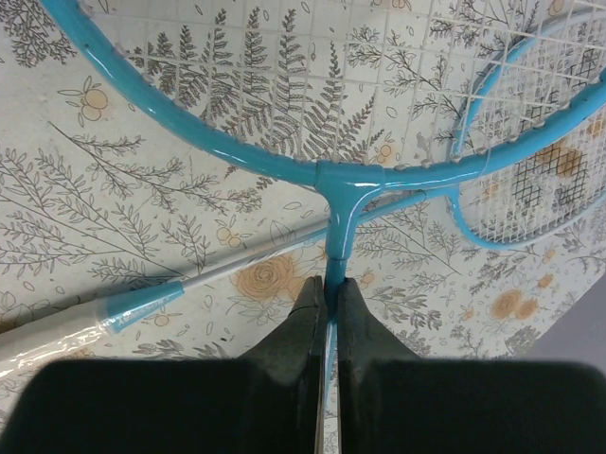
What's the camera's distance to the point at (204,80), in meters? 0.227 m
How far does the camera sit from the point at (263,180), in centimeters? 26.6 cm
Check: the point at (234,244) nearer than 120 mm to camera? No
